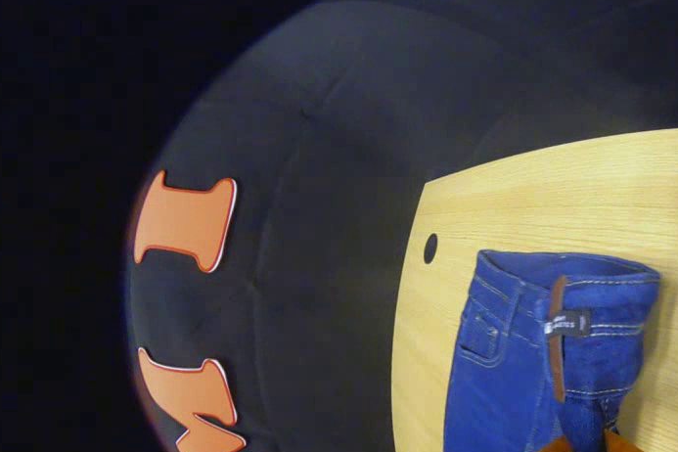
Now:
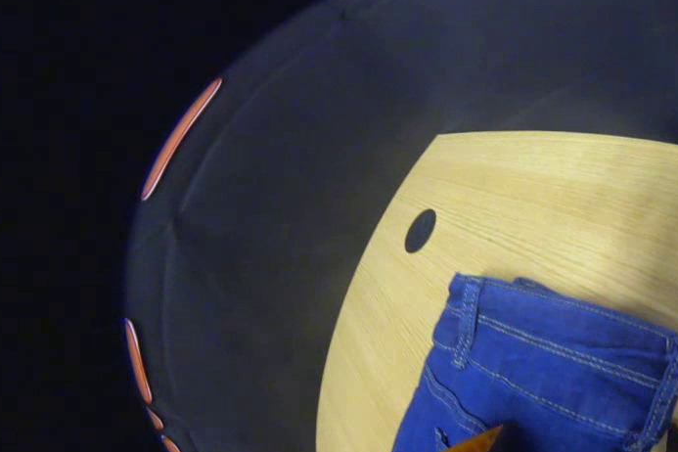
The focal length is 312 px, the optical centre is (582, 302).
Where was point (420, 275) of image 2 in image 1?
[440, 275]
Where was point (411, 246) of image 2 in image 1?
[428, 259]
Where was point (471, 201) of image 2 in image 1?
[463, 219]
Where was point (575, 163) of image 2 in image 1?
[499, 181]
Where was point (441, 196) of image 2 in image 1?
[438, 223]
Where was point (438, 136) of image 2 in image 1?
[426, 184]
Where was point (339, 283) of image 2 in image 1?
[389, 302]
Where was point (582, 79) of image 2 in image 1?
[511, 110]
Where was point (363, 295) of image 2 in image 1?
[407, 304]
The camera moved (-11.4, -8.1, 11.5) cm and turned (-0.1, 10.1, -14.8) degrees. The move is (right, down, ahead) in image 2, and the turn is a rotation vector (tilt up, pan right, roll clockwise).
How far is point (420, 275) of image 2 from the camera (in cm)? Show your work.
In image 1: (440, 275)
Lens distortion: too large to triangulate
Estimated depth: about 27.8 cm
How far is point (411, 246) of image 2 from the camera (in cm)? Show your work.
In image 1: (428, 259)
Lens distortion: too large to triangulate
Estimated depth: about 30.3 cm
